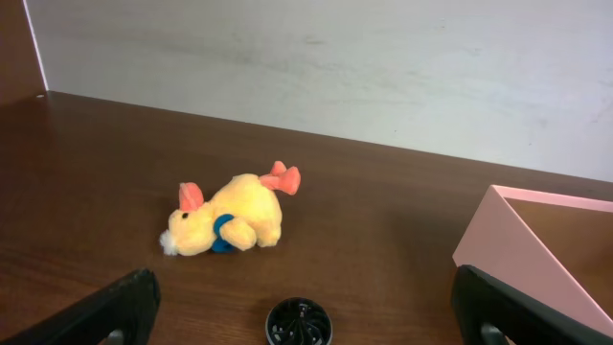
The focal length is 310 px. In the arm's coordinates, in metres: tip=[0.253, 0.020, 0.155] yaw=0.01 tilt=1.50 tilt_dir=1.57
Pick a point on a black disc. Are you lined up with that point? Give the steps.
Black disc: at (299, 325)
Where the gripper would land if lowered vertically: below the image
Gap right in the image ≈ 0.015 m
Gap up in the image ≈ 0.081 m
Image right, in the arm's axes = (cos(yaw), sin(yaw)) = (cos(0.01), sin(0.01)) = (1.000, 0.010)
Image up, in the arm's axes = (-sin(yaw), cos(yaw)) = (-0.010, 1.000)
Move = gap right × image right + gap up × image up = 0.015 × (1.000, 0.010) + 0.081 × (-0.010, 1.000) = (0.014, 0.081) m
New position = tip + move = (0.253, 0.020) + (0.014, 0.081) = (0.267, 0.101) m
Distance to move = √(0.014² + 0.081²) = 0.082 m
Lined up (within 0.02 m)? 0.082 ≥ 0.02, so no
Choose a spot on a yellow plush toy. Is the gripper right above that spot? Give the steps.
Yellow plush toy: at (228, 223)
Where the gripper would land if lowered vertically: below the image
Gap right in the image ≈ -0.059 m
Gap up in the image ≈ 0.169 m
Image right, in the arm's axes = (cos(yaw), sin(yaw)) = (cos(0.01), sin(0.01)) = (1.000, 0.010)
Image up, in the arm's axes = (-sin(yaw), cos(yaw)) = (-0.010, 1.000)
Move = gap right × image right + gap up × image up = -0.059 × (1.000, 0.010) + 0.169 × (-0.010, 1.000) = (-0.061, 0.168) m
New position = tip + move = (0.253, 0.020) + (-0.061, 0.168) = (0.192, 0.188) m
Distance to move = √((-0.061)² + 0.168²) = 0.179 m
Lined up (within 0.02 m)? 0.179 ≥ 0.02, so no
